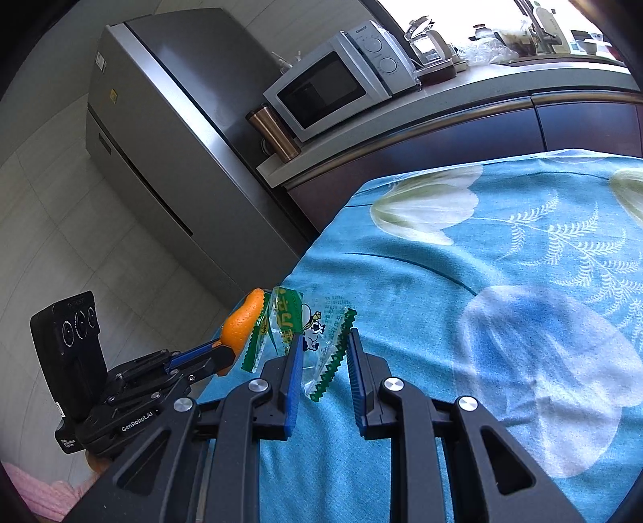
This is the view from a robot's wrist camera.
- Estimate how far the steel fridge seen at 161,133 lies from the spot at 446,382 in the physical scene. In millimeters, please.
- 924 millimeters
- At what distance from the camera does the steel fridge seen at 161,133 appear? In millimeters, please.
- 574 millimeters
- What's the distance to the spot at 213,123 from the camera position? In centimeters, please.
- 59.3 centimeters
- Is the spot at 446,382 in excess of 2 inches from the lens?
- yes
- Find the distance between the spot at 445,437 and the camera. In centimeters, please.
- 6.1 centimeters
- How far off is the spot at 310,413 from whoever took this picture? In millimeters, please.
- 170 millimeters
